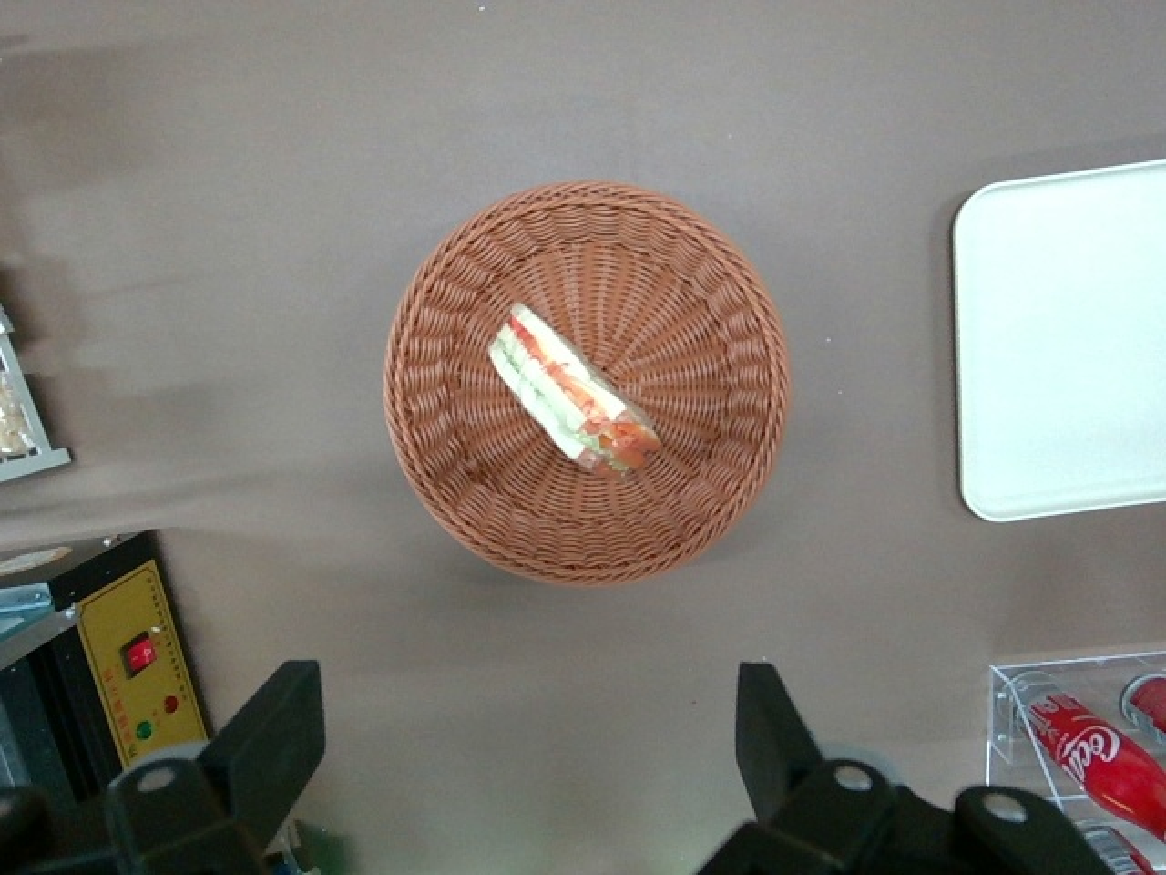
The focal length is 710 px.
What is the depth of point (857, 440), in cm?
57.5
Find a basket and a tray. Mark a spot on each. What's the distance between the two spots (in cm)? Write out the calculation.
Basket: at (456, 363), depth ~ 55.4 cm
Tray: at (1059, 347), depth ~ 55.5 cm
Gap across the image ~ 47.6 cm
Depth gap = 55.5 - 55.4 = 0.1 cm
Total distance = sqrt(gap across the image**2 + depth gap**2) = sqrt(47.6**2 + 0.1**2) = 47.6 cm
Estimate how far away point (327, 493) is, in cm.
59.0
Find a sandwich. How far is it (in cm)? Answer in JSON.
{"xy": [572, 391], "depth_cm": 46.4}
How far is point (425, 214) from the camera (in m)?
0.544
